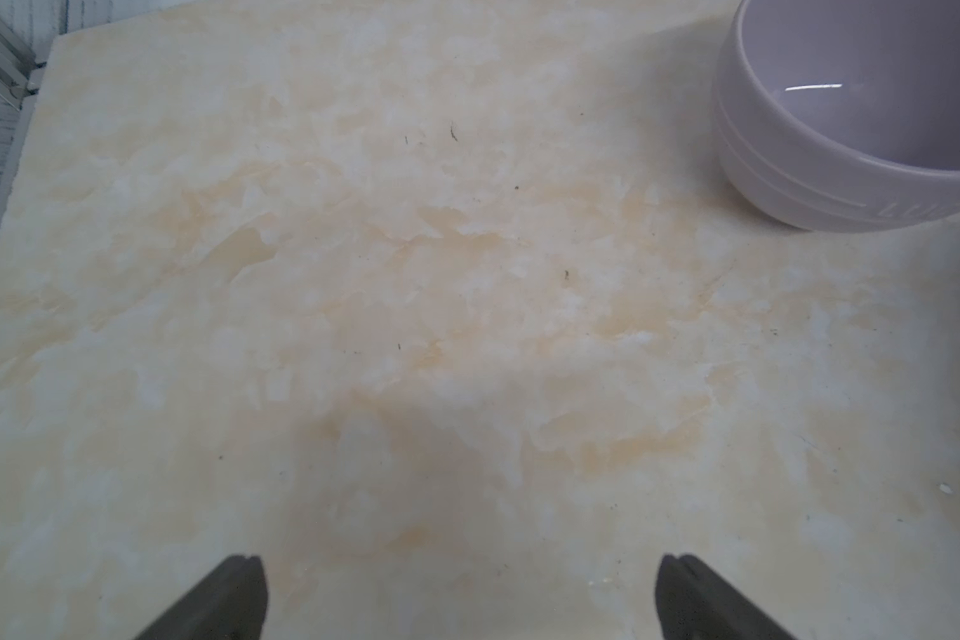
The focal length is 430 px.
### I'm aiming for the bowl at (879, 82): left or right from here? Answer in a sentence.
Horizontally, the bowl at (879, 82) is offset from the gripper to the right.

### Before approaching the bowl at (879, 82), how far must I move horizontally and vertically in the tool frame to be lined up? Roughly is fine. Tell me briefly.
Shift 0.19 m to the right and 0.09 m up.

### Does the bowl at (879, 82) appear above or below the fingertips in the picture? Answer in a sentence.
In the picture, the bowl at (879, 82) is above the fingertips.

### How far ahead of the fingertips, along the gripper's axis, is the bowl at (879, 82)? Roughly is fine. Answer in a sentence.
Projected onto the approach axis, the distance from the fingertips to the bowl at (879, 82) comes to 0.15 m.

